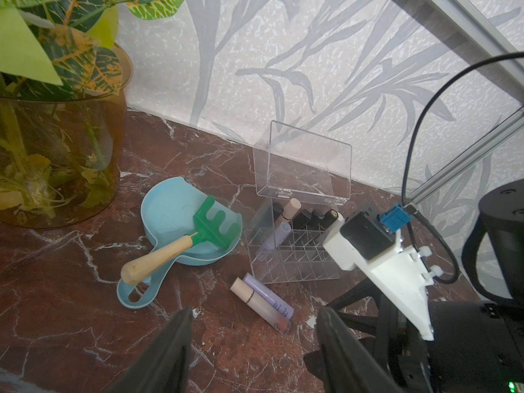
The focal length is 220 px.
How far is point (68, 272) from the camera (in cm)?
23.9
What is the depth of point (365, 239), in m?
0.163
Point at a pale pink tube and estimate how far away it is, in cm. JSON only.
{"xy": [245, 292], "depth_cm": 29.3}
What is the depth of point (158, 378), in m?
0.064
